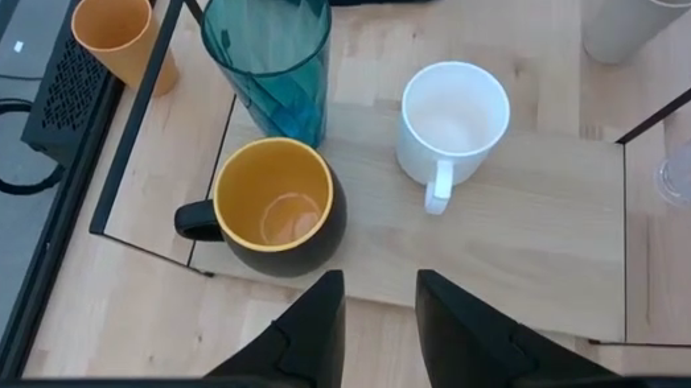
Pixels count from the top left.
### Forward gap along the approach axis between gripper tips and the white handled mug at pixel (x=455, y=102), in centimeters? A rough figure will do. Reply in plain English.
The white handled mug at pixel (x=455, y=102) lies ahead of the gripper tips, along the gripper axis, by 27 cm.

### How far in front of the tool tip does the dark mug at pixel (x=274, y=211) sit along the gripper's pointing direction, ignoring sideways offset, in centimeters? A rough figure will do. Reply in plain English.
The gripper's remaining advance to be level with the dark mug at pixel (x=274, y=211) is 29 cm.

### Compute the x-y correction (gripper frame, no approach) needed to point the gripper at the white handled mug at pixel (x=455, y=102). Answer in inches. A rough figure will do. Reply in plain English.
Aligning the claw with the white handled mug at pixel (x=455, y=102) in the end effector's frame takes 3 in right and 1 in up.

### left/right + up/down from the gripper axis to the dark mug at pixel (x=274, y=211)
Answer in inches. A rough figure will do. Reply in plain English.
Aligning the claw with the dark mug at pixel (x=274, y=211) in gripper coordinates takes 3 in left and 3 in down.

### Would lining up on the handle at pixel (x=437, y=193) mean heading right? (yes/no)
yes

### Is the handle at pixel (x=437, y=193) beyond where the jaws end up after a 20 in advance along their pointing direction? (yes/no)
no

